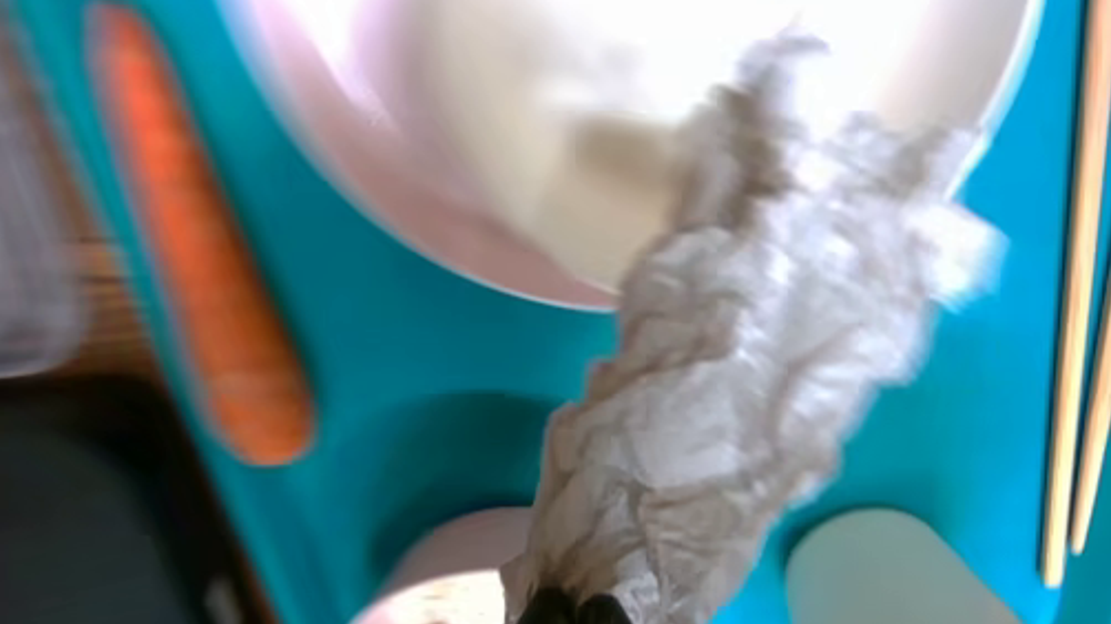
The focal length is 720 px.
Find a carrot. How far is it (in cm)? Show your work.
Position in the image: (237, 352)
Opposite edges: (148, 250), (231, 219)
Size in pixels = √((231 - 148)² + (250 - 219)²) = 89 px
Physical size ≈ 2.3 cm
Distance = focal length · physical size / size in pixels = 720 · 2.3 / 89 = 18.6 cm
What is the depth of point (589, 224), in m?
0.198
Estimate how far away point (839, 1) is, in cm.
17.4
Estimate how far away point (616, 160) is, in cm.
19.3
